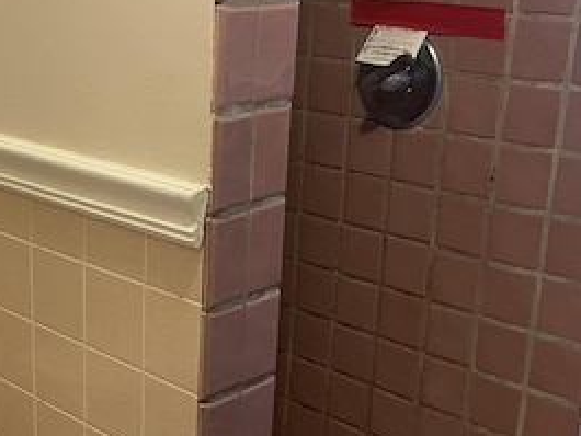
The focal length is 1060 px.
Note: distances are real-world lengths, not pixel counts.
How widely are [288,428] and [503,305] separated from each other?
0.57m

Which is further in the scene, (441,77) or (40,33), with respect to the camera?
(441,77)

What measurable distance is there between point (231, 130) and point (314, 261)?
100 centimetres

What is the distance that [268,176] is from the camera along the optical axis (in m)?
1.09

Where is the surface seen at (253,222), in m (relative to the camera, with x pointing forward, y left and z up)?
(1.09, 0.04, 0.00)

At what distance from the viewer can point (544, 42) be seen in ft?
5.45

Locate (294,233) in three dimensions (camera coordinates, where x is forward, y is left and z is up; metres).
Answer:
(2.04, -0.01, -0.03)

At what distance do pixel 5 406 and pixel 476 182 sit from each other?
0.85 metres

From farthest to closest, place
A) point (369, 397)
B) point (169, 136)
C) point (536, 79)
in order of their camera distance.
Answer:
point (369, 397), point (536, 79), point (169, 136)

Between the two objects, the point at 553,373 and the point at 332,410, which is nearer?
the point at 553,373

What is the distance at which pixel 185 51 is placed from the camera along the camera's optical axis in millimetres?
1025

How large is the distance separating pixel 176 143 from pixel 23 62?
0.25 meters

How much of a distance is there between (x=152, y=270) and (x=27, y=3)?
1.09ft

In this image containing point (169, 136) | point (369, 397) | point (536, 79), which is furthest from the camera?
point (369, 397)

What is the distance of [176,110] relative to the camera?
3.43 feet

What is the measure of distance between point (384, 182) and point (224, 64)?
0.91m

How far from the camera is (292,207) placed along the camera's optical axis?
2.04 metres

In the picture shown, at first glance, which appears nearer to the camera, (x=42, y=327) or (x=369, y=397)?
(x=42, y=327)

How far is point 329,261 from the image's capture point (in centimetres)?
199

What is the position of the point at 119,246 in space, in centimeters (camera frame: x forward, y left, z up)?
(113, 18, -3)

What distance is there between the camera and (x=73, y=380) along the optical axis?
122 cm

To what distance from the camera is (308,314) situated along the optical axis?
2.05 m

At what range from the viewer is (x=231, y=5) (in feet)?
3.28
